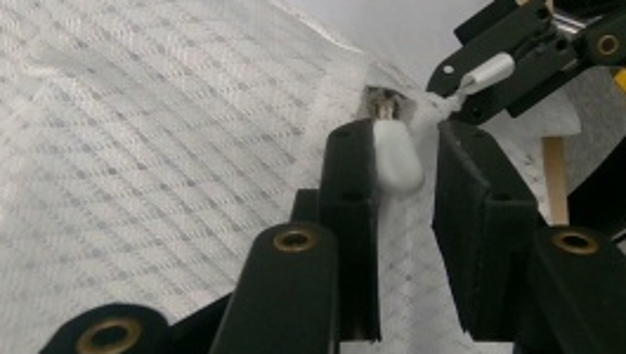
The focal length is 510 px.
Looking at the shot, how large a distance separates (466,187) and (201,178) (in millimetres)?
81

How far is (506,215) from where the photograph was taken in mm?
76

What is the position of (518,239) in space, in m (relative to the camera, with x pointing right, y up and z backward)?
(0.032, -0.010, -0.077)

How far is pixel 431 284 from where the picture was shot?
0.149 meters

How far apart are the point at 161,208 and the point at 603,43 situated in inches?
5.24

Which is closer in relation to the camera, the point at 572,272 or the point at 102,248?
the point at 572,272

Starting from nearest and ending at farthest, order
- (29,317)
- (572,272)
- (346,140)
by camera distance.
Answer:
1. (572,272)
2. (346,140)
3. (29,317)

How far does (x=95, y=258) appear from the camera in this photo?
0.138 m

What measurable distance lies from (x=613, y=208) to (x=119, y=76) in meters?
0.358

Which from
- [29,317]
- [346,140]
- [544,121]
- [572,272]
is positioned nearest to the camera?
[572,272]

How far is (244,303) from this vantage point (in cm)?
6.5

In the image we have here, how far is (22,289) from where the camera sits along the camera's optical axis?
133 mm

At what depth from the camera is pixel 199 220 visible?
0.143 m

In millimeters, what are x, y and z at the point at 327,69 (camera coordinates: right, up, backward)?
(4, 31, -148)

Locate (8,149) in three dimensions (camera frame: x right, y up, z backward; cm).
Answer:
(-8.0, 0.7, -14.4)

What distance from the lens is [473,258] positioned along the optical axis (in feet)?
0.266

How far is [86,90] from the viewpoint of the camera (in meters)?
0.148

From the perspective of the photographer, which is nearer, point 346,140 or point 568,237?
point 568,237

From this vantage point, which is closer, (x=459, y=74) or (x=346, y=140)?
(x=346, y=140)

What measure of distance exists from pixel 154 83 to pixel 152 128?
1.3cm

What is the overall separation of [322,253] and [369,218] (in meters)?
0.012

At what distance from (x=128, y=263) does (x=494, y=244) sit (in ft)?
0.321

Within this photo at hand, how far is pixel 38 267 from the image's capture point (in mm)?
135
